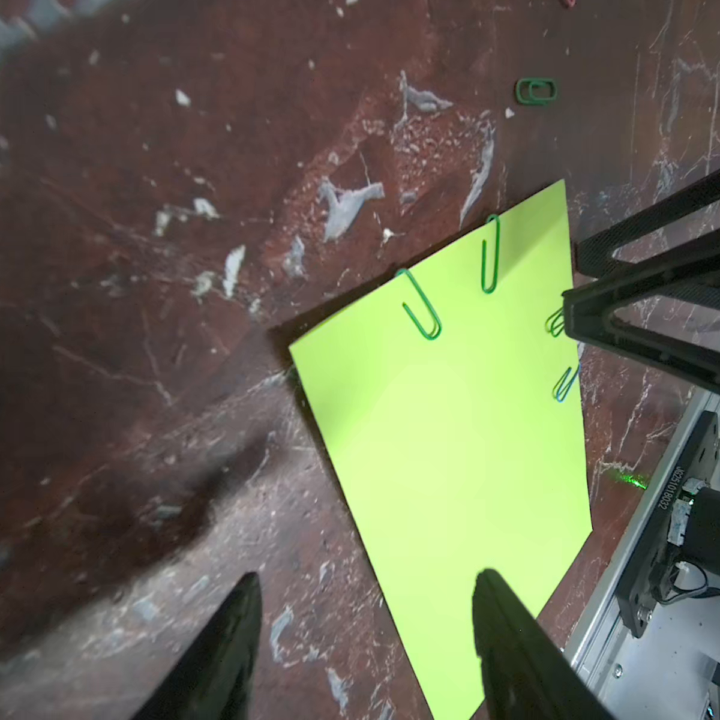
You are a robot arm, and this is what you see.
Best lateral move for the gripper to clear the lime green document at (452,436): left.
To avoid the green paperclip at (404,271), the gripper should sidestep left.
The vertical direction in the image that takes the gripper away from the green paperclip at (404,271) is down.
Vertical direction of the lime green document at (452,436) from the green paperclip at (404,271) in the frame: down
